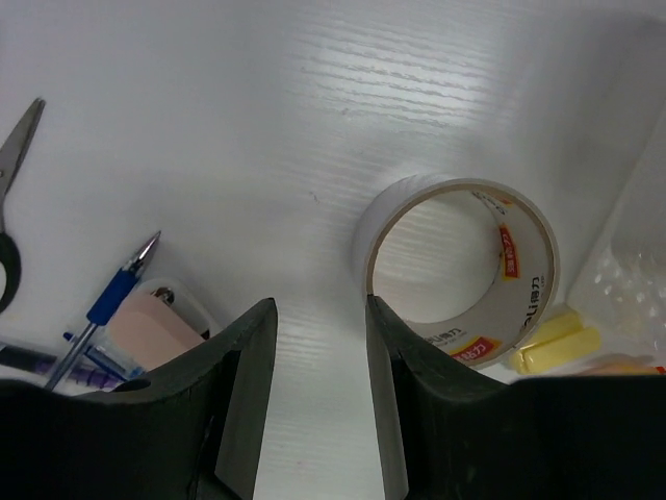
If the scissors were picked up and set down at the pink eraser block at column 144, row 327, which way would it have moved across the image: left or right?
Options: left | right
right
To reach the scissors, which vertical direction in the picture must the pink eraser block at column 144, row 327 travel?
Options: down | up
up
